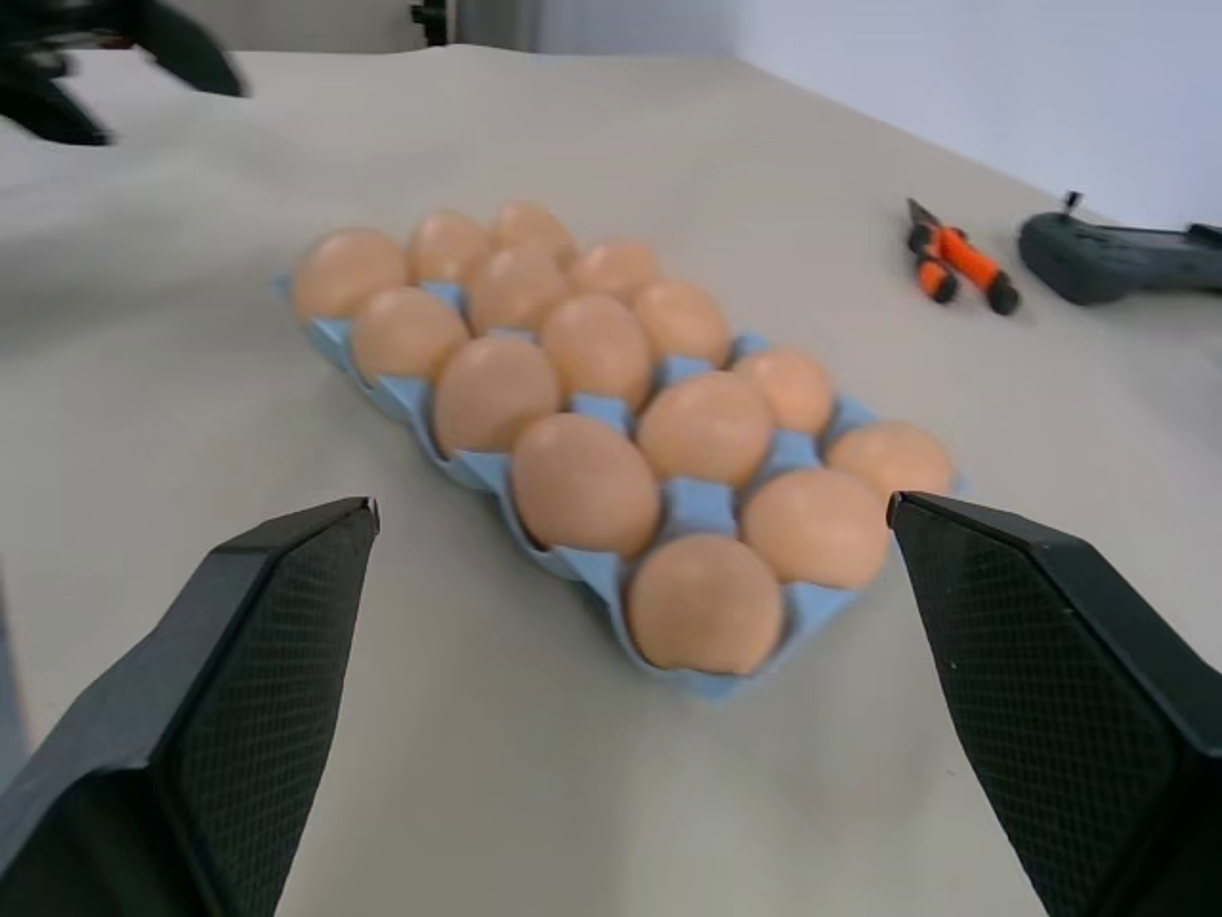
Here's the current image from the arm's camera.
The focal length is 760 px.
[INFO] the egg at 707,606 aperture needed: 43 millimeters.
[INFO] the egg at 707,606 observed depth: 202 millimeters.
